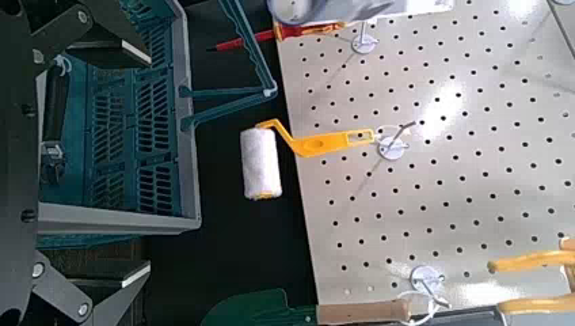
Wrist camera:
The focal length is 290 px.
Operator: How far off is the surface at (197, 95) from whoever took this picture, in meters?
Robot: Roughly 0.364 m from the viewpoint.
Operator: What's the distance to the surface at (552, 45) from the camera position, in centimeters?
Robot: 40.3 cm from the camera.
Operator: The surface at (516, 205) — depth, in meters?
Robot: Depth: 0.363 m.
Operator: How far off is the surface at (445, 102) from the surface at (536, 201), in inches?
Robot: About 6.6 in apart.
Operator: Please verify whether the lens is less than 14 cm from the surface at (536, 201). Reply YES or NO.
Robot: NO
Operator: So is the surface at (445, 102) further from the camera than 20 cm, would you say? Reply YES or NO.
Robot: YES
